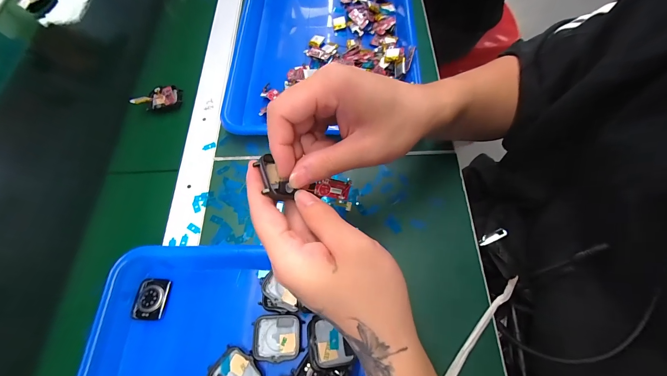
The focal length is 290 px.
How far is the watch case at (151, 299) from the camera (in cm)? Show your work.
Opposite edges: (157, 278), (145, 320)
Physical size ~ 4.3 cm
Apparent size = sqrt((157 - 145)**2 + (320 - 278)**2) = 44 px
Distance = focal length * physical size / apparent size = 290 * 4.3 / 44 = 28.3 cm
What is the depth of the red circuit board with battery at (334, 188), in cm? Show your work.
Opposite edges: (314, 186), (349, 190)
Physical size ~ 2.8 cm
Apparent size = sqrt((349 - 314)**2 + (190 - 186)**2) = 35 px
Distance = focal length * physical size / apparent size = 290 * 2.8 / 35 = 23.2 cm
